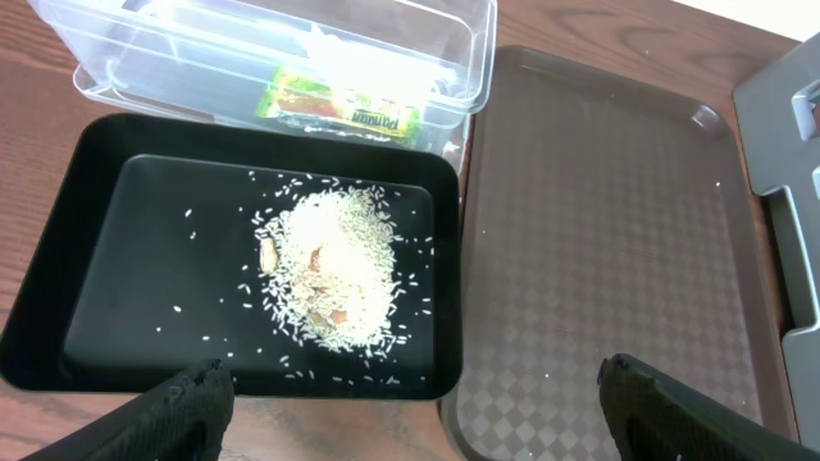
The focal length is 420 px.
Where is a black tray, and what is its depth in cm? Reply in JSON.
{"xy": [121, 266], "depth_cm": 29.2}
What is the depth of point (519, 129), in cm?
41.5
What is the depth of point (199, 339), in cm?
28.5
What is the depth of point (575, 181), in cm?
40.6
